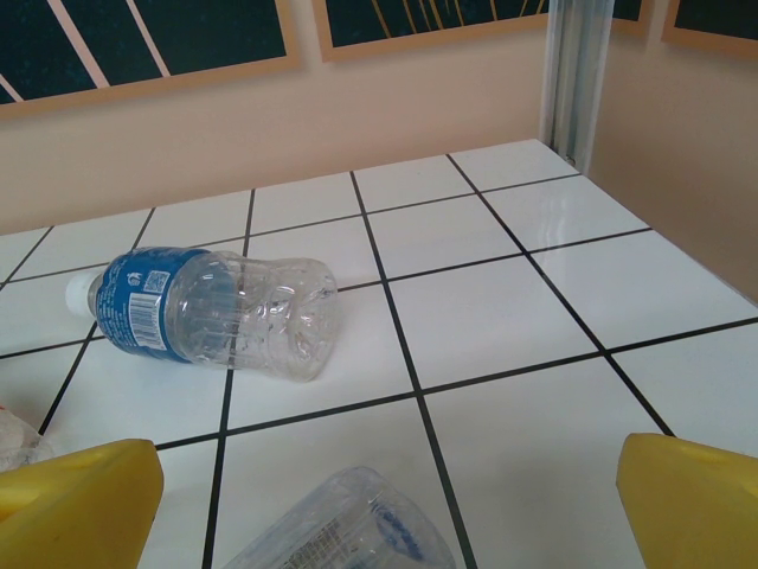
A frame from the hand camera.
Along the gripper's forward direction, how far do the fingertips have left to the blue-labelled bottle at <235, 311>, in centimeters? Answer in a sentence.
In the gripper's forward direction, the gap from the tips to the blue-labelled bottle at <235, 311> measures 14.9 cm.
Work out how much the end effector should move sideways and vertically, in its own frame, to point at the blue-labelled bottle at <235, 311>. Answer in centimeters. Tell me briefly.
It's 7.9 cm to the left and 4.9 cm down.
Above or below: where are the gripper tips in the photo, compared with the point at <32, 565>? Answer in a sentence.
In the photo, the gripper tips are above the point at <32, 565>.
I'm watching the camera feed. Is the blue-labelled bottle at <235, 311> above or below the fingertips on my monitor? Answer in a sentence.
In the shot, the blue-labelled bottle at <235, 311> is above the fingertips.
